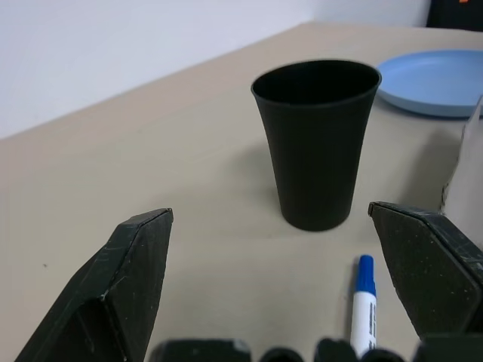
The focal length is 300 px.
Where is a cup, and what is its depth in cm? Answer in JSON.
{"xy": [316, 142], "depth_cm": 17.5}
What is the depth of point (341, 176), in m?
0.196
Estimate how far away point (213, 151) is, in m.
0.332
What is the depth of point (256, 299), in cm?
18.9
